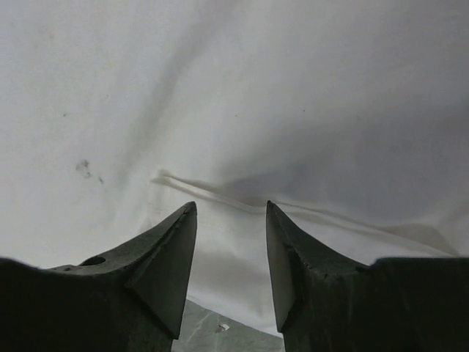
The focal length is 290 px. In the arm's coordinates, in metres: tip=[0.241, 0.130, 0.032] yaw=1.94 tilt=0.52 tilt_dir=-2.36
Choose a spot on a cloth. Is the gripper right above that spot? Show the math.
Cloth: at (323, 108)
Going straight down, the gripper lands at: (240, 190)
Error right in the image ≈ 0.043 m
Error up in the image ≈ 0.049 m
Image right, in the arm's axes = (cos(yaw), sin(yaw)) = (cos(1.94), sin(1.94)) = (-0.361, 0.933)
Image up, in the arm's axes = (-sin(yaw), cos(yaw)) = (-0.933, -0.361)
Move = error right × image right + error up × image up = 0.043 × (-0.361, 0.933) + 0.049 × (-0.933, -0.361) = (-0.061, 0.022) m
New position = tip + move = (0.241, 0.130) + (-0.061, 0.022) = (0.180, 0.152) m
Length of the move = √((-0.061)² + 0.022²) = 0.065 m
Lined up (within 0.02 m)? 0.065 ≥ 0.02, so no
